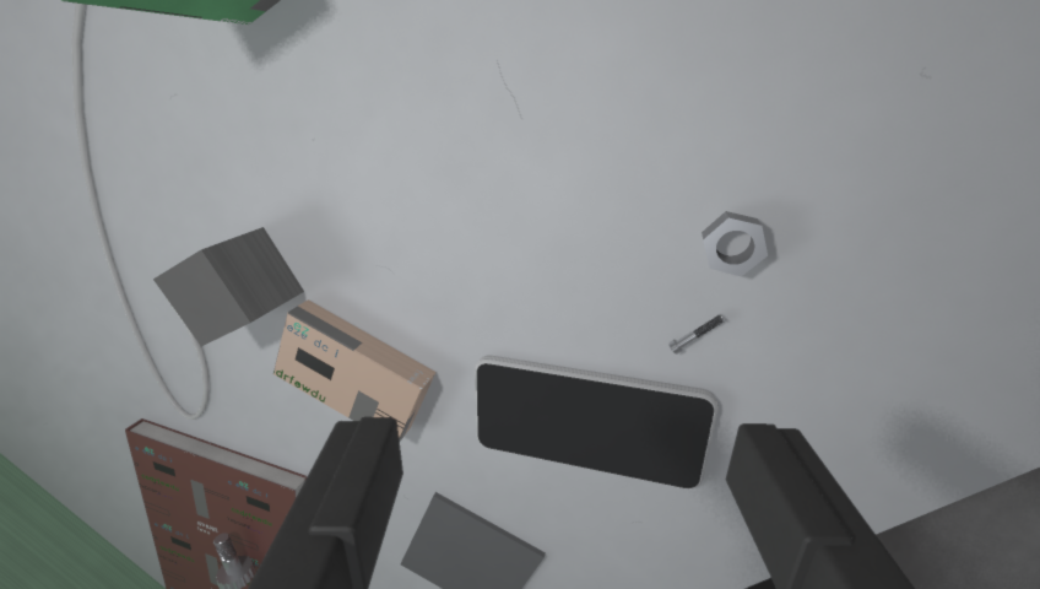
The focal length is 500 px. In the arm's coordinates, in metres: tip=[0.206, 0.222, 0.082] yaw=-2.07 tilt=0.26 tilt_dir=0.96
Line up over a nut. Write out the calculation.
Nut: at (740, 259)
Spot straight below the gripper: (622, 248)
Gap right in the picture ~ 0.056 m
Gap up in the picture ~ 0.003 m
Picture right, in the arm's axes = (cos(yaw), sin(yaw)) = (cos(-2.07), sin(-2.07)) = (-0.479, -0.878)
Picture up, in the arm's axes = (-sin(yaw), cos(yaw)) = (0.878, -0.479)
Move = gap right * picture right + gap up * picture up = 0.056 * (-0.479, -0.878) + 0.003 * (0.878, -0.479) = (-0.024, -0.051) m
Goal = tip + move = (0.206, 0.222) + (-0.024, -0.051) = (0.182, 0.171) m
Length of the move = sqrt((-0.024)**2 + (-0.051)**2) = 0.056 m
Lined up to begin with (within 0.02 m)? 0.056 >= 0.02, so no
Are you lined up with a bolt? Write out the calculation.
Bolt: at (695, 334)
Spot straight below the gripper: (622, 248)
Gap right in the picture ~ 0.043 m
Gap up in the picture ~ -0.041 m
Picture right, in the arm's axes = (cos(yaw), sin(yaw)) = (cos(-2.07), sin(-2.07)) = (-0.479, -0.878)
Picture up, in the arm's axes = (-sin(yaw), cos(yaw)) = (0.878, -0.479)
Move = gap right * picture right + gap up * picture up = 0.043 * (-0.479, -0.878) + (-0.041) * (0.878, -0.479) = (-0.057, -0.018) m
Goal = tip + move = (0.206, 0.222) + (-0.057, -0.018) = (0.149, 0.204) m
Length of the move = sqrt((-0.057)**2 + (-0.018)**2) = 0.060 m
Lined up (within 0.02 m)? 0.060 >= 0.02, so no
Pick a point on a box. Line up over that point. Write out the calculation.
Box: at (350, 368)
Spot straight below the gripper: (622, 248)
Gap right in the picture ~ -0.161 m
Gap up in the picture ~ -0.089 m
Picture right, in the arm's axes = (cos(yaw), sin(yaw)) = (cos(-2.07), sin(-2.07)) = (-0.479, -0.878)
Picture up, in the arm's axes = (-sin(yaw), cos(yaw)) = (0.878, -0.479)
Move = gap right * picture right + gap up * picture up = -0.161 * (-0.479, -0.878) + (-0.089) * (0.878, -0.479) = (-0.001, 0.184) m
Goal = tip + move = (0.206, 0.222) + (-0.001, 0.184) = (0.205, 0.406) m
Length of the move = sqrt((-0.001)**2 + 0.184**2) = 0.184 m
Lined up to begin with (within 0.02 m)? 0.184 >= 0.02, so no
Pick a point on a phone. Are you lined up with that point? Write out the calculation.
Phone: at (595, 420)
Spot straight below the gripper: (622, 248)
Gap right in the picture ~ -0.005 m
Gap up in the picture ~ -0.105 m
Picture right, in the arm's axes = (cos(yaw), sin(yaw)) = (cos(-2.07), sin(-2.07)) = (-0.479, -0.878)
Picture up, in the arm's axes = (-sin(yaw), cos(yaw)) = (0.878, -0.479)
Move = gap right * picture right + gap up * picture up = -0.005 * (-0.479, -0.878) + (-0.105) * (0.878, -0.479) = (-0.090, 0.055) m
Goal = tip + move = (0.206, 0.222) + (-0.090, 0.055) = (0.116, 0.277) m
Length of the move = sqrt((-0.090)**2 + 0.055**2) = 0.105 m
Lined up (within 0.02 m)? 0.105 >= 0.02, so no
